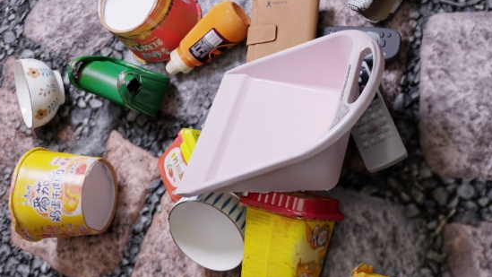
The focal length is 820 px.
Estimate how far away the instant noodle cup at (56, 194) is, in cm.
120.3
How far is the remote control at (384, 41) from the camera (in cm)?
115.4
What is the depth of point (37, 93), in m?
1.297
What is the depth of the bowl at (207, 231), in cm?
110.6
